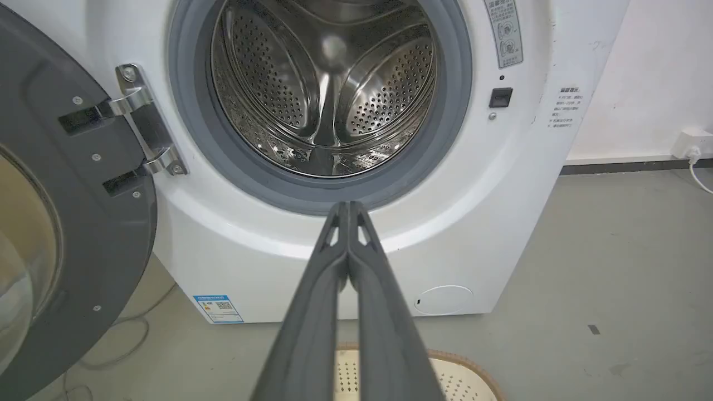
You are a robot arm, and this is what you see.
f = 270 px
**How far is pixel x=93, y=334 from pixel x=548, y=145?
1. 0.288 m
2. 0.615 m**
2

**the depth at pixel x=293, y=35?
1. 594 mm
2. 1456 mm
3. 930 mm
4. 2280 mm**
1

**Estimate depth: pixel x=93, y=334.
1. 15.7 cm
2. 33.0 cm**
2

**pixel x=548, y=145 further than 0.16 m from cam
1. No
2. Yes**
2

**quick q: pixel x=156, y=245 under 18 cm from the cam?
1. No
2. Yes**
1

